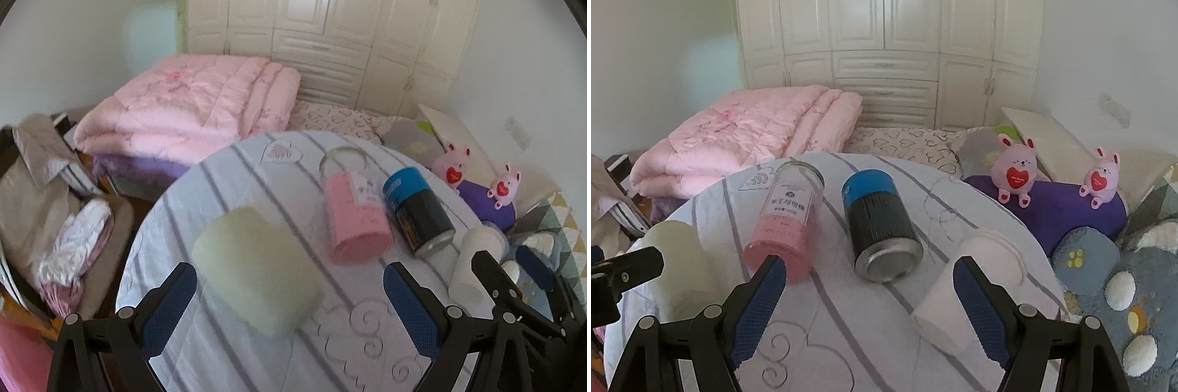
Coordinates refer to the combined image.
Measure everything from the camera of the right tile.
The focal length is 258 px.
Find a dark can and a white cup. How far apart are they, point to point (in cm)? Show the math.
Dark can: pixel (882, 227), depth ≈ 22.1 cm
White cup: pixel (943, 313), depth ≈ 16.2 cm
Gap in the image plane ≈ 6.8 cm
Depth gap = 22.1 − 16.2 = 5.9 cm
Straight-line distance = √(gap in the image plane² + depth gap²) = √(6.8² + 5.9²) = 9.0 cm
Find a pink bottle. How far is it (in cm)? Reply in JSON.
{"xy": [786, 223], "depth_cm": 22.4}
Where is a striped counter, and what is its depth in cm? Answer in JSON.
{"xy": [873, 365], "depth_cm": 17.3}
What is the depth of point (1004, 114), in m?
1.355
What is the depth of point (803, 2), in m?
1.448
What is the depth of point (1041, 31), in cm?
125.5
